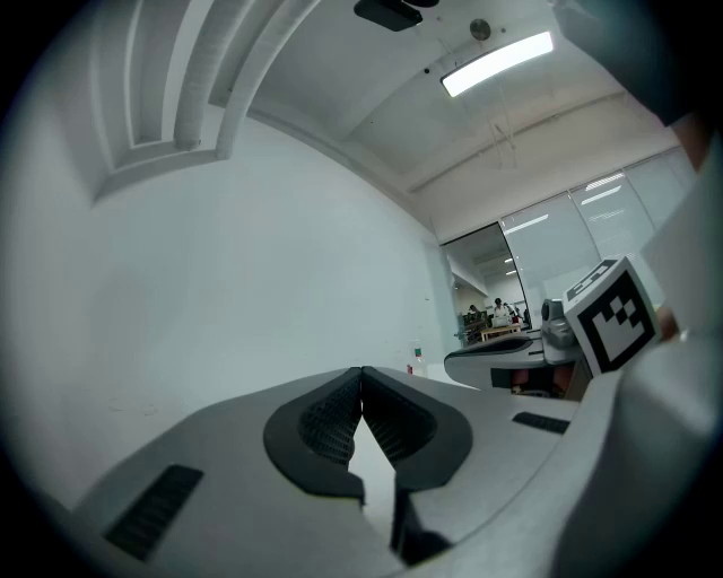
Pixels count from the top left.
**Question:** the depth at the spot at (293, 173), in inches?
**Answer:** 33.0 in.

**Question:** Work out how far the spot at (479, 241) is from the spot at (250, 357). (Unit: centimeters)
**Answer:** 331.5 cm.

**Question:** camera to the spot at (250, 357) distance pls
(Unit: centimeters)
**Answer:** 52.9 cm.

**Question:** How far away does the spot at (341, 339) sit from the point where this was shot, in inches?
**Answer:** 32.4 in.

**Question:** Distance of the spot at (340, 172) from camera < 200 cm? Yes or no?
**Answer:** Yes.

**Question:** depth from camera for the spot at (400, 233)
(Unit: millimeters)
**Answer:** 1546 mm.

